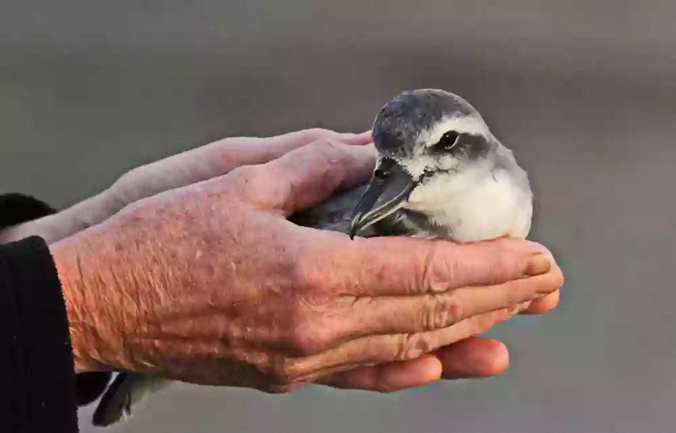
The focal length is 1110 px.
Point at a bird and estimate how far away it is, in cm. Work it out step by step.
Pixel: (407, 196)
Opposite edges: (92, 419), (495, 139)
Size in pixels = √((495 − 92)² + (419 − 139)²) = 491 px
Actual size ≈ 19.5 cm
Distance from the camera = focal length × actual size ÷ size in pixels = 1110 × 19.5 ÷ 491 = 44.1 cm
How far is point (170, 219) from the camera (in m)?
0.433
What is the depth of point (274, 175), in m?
0.448
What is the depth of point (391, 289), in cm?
42.6
